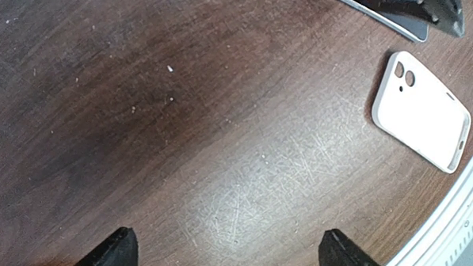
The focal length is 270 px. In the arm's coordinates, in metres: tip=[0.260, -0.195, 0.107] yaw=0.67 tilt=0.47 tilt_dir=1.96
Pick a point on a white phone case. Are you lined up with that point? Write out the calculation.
White phone case: pixel (422, 115)
Going straight down, the gripper lands at: (210, 183)
Offset right in the image ≈ 0.211 m
Offset up in the image ≈ 0.049 m
Image right, in the arm's axes = (cos(yaw), sin(yaw)) = (cos(0.67), sin(0.67)) = (0.784, 0.621)
Image up, in the arm's axes = (-sin(yaw), cos(yaw)) = (-0.621, 0.784)
Move = offset right × image right + offset up × image up = 0.211 × (0.784, 0.621) + 0.049 × (-0.621, 0.784) = (0.135, 0.169) m
Target = tip + move = (0.260, -0.195) + (0.135, 0.169) = (0.395, -0.026) m
Length of the move = √(0.135² + 0.169²) = 0.216 m
Lined up (within 0.02 m)? 0.216 ≥ 0.02, so no
